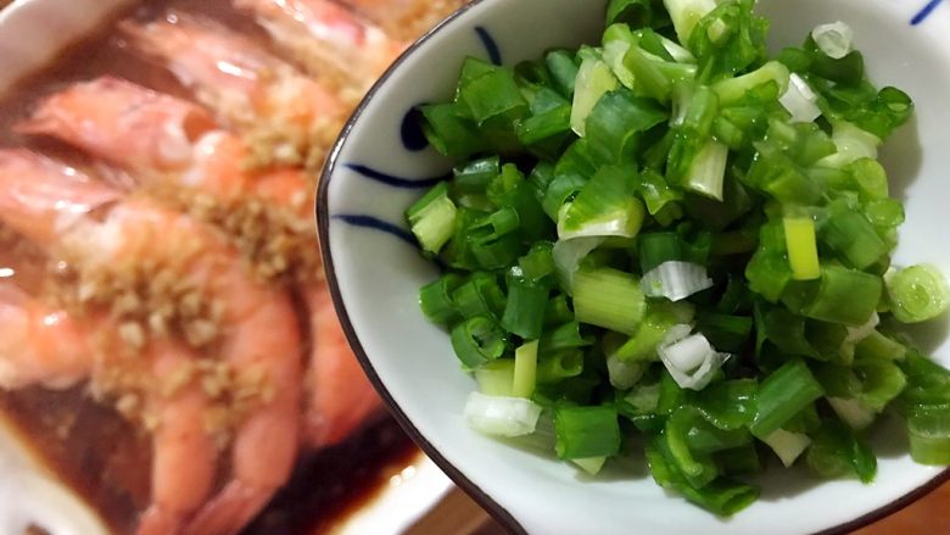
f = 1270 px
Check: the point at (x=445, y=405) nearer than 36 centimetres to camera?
Yes.
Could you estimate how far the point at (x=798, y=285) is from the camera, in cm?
23.6
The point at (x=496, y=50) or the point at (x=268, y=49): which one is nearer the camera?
point at (x=496, y=50)
